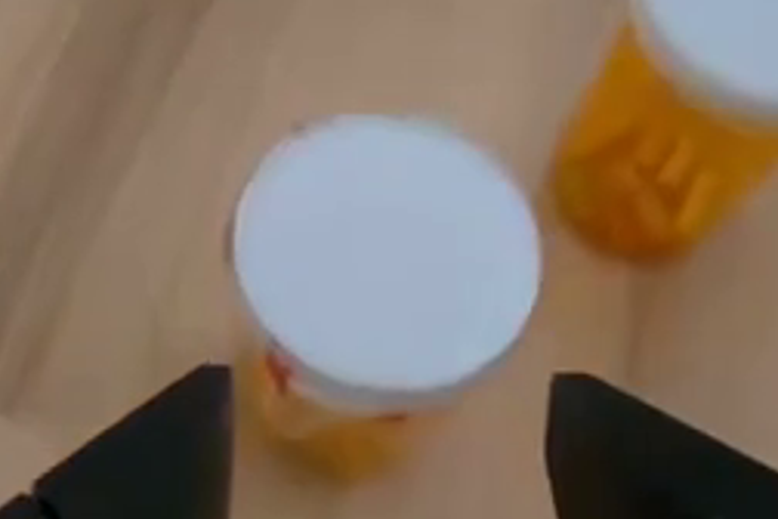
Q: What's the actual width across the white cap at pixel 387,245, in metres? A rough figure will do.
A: around 0.04 metres
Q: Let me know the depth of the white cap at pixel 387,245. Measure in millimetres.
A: around 141 millimetres
